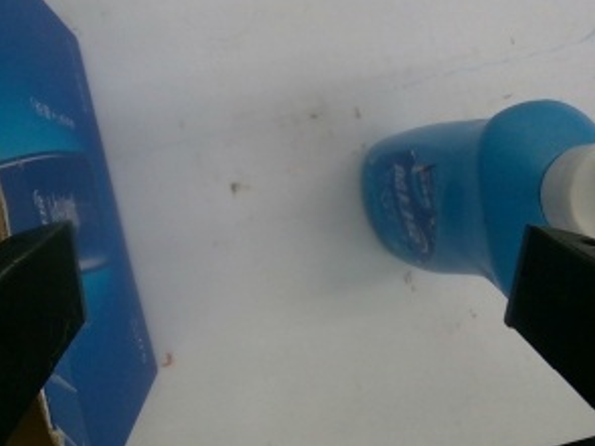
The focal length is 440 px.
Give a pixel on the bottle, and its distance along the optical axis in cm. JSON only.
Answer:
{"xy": [458, 208], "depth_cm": 19.4}

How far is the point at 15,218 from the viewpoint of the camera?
148 millimetres

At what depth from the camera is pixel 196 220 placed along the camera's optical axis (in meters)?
0.310

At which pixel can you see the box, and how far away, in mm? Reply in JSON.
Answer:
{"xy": [49, 162], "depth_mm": 192}

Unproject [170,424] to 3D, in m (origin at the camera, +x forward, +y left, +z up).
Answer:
(0.319, 0.095, -0.151)

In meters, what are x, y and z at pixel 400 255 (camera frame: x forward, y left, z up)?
(0.314, -0.070, -0.022)

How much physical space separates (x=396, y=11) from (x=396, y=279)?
19.4 centimetres

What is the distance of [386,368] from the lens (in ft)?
1.117

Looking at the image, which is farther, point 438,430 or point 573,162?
point 438,430

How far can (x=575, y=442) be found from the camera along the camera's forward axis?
0.369 meters

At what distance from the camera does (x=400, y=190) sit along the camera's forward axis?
25.5cm

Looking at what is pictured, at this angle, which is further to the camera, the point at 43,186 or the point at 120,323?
the point at 120,323

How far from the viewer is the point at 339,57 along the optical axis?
316 millimetres

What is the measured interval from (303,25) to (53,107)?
0.181 metres

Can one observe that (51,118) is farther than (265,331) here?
No

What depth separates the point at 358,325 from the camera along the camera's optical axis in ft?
1.097

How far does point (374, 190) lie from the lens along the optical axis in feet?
0.986

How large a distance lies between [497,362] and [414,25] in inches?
10.24

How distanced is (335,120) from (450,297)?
159mm
